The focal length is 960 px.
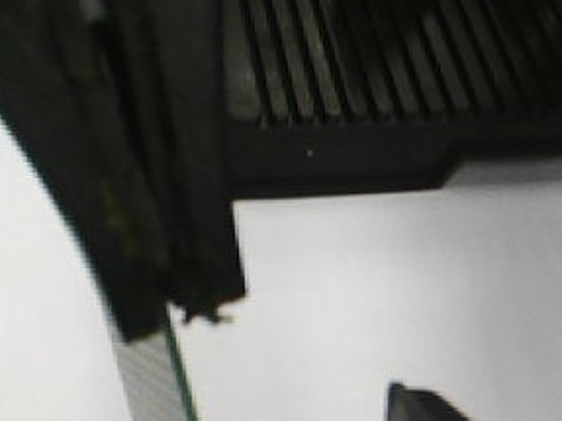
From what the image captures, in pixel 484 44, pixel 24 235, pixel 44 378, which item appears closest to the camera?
pixel 44 378

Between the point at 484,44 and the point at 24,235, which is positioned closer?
the point at 24,235

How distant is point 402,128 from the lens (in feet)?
1.16

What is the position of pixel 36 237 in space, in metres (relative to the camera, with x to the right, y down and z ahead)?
(-0.088, 0.010, 0.341)

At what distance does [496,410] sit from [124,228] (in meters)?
0.26

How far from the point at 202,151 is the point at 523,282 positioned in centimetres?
27.7

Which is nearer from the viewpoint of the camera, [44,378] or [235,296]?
[235,296]

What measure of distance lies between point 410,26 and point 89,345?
172mm

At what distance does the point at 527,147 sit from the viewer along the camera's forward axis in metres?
0.38

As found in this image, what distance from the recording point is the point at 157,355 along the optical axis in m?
0.13

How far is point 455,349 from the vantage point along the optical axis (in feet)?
1.14

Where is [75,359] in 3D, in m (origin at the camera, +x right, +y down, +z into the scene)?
(-0.069, 0.050, 0.320)

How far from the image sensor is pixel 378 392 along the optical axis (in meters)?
0.33

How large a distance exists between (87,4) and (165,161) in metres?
0.02

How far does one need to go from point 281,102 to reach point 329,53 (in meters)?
0.04

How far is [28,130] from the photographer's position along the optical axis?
10.0 cm

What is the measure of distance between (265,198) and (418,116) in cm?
6.3

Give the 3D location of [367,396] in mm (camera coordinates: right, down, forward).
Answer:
(29, 63, 332)

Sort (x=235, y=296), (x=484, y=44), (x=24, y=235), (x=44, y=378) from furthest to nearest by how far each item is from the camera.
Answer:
1. (x=484, y=44)
2. (x=24, y=235)
3. (x=44, y=378)
4. (x=235, y=296)

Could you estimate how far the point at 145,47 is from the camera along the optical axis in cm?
10.7

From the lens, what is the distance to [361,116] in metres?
0.35

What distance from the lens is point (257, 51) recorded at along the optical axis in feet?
1.20

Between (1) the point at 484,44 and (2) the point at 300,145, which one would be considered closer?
(2) the point at 300,145
